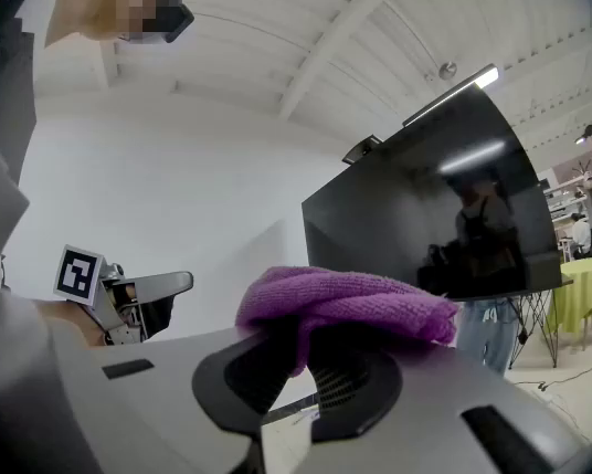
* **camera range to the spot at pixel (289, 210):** 140.1 centimetres
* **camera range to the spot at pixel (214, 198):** 113.0 centimetres
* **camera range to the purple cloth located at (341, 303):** 8.3 centimetres
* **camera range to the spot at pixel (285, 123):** 163.9 centimetres
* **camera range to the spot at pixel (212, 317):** 96.4 centimetres
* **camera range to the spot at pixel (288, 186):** 145.6 centimetres
